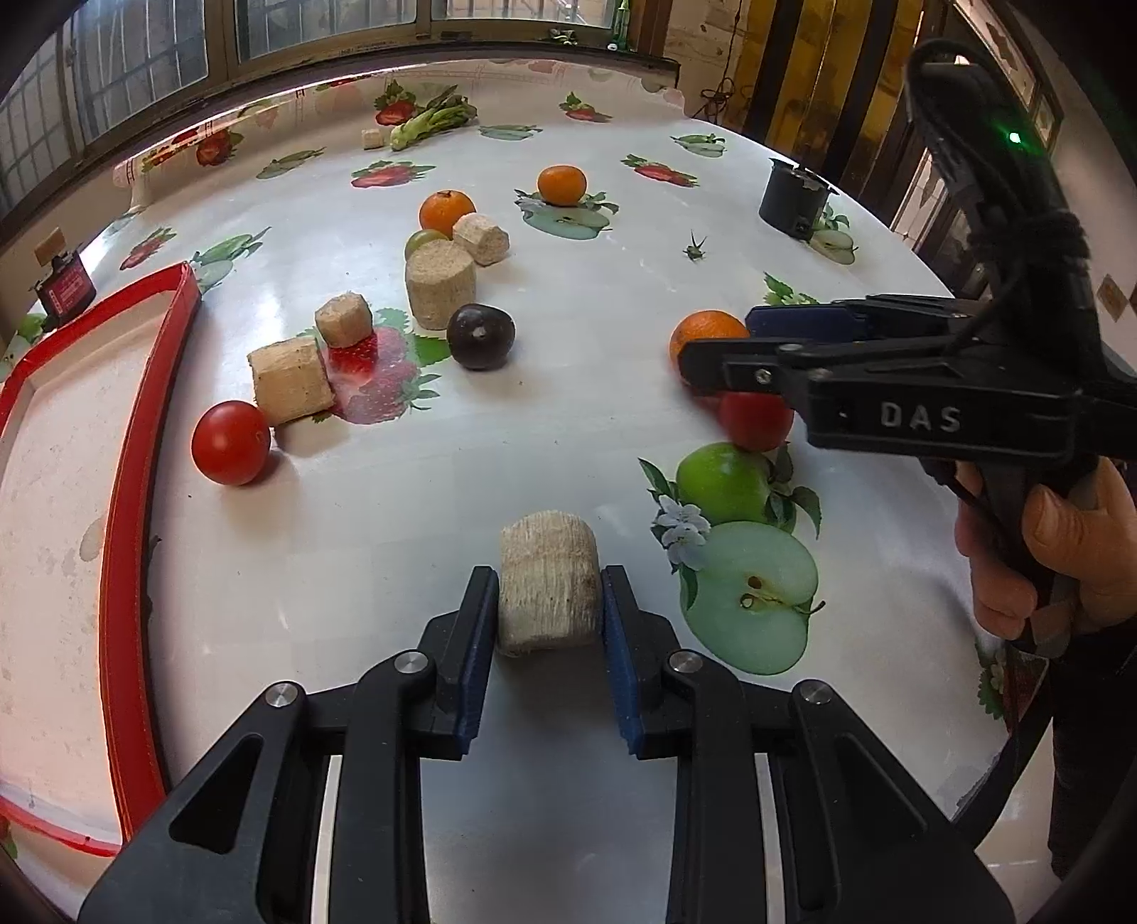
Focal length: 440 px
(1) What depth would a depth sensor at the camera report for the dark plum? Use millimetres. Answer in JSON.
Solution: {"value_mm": 167}
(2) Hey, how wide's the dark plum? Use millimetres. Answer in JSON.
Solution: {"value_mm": 28}
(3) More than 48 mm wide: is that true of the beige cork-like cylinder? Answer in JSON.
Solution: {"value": false}
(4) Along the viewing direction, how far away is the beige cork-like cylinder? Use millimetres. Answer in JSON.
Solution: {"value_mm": 106}
